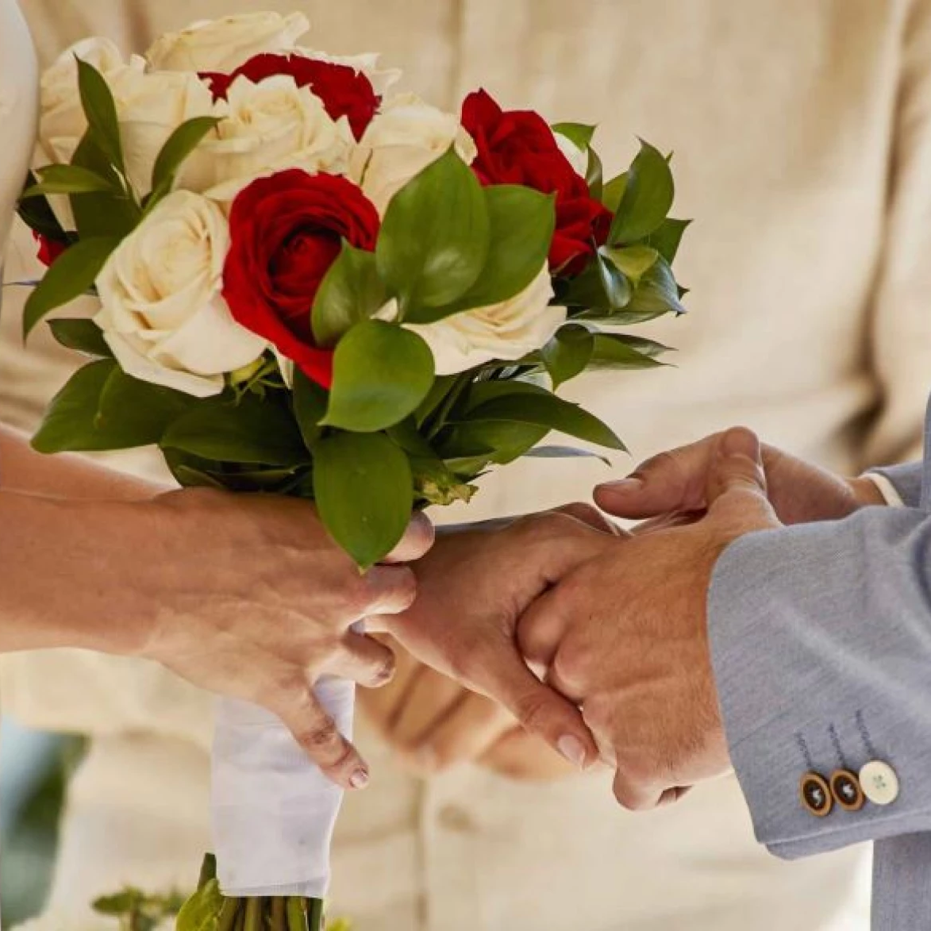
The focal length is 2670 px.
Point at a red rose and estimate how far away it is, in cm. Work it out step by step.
Position in the image: (292, 256)
Endpoints: (277, 348), (307, 173)
Size in the image = √((307 − 277)² + (348 − 173)²) = 178 px
True size ≈ 7.3 cm
Distance = focal length × true size / size in the image = 2670 × 7.3 / 178 = 109.5 cm
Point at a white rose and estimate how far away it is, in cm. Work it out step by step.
Position in the image: (175, 300)
Endpoints: (164, 198), (183, 390)
Size in the image = √((183 − 164)² + (390 − 198)²) = 193 px
True size ≈ 8.0 cm
Distance = focal length × true size / size in the image = 2670 × 8.0 / 193 = 110.7 cm
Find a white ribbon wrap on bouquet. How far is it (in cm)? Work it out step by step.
Position in the image: (273, 799)
Endpoints: (268, 894), (277, 717)
Size in the image = √((277 − 268)² + (894 − 717)²) = 177 px
True size ≈ 8.4 cm
Distance = focal length × true size / size in the image = 2670 × 8.4 / 177 = 126.7 cm
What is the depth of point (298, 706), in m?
1.249
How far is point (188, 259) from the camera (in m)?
1.097
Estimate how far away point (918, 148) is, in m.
1.701
